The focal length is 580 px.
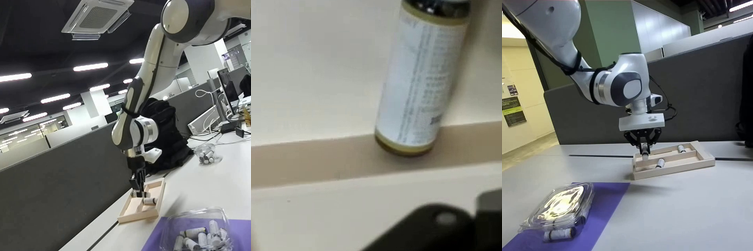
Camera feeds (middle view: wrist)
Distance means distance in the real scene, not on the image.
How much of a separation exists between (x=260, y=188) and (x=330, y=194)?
3.8 cm

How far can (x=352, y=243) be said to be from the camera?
0.274 m

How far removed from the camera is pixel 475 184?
0.250m

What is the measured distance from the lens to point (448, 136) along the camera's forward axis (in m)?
0.232

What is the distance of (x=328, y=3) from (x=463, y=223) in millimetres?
116

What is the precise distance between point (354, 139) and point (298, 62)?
0.038 metres

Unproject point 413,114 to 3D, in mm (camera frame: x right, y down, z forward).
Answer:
(13, -4, 206)

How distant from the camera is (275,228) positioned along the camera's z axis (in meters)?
0.271

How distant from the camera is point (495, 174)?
0.223 meters

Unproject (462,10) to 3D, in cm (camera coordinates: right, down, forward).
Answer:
(2.8, -3.8, 18.8)

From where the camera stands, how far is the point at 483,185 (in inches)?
9.83

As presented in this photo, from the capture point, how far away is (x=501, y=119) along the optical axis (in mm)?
234

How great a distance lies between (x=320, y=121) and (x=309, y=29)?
4.0 cm

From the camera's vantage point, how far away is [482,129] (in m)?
0.233

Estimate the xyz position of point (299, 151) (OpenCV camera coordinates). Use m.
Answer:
(-0.030, 0.010, 0.240)

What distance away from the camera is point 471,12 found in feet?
0.685
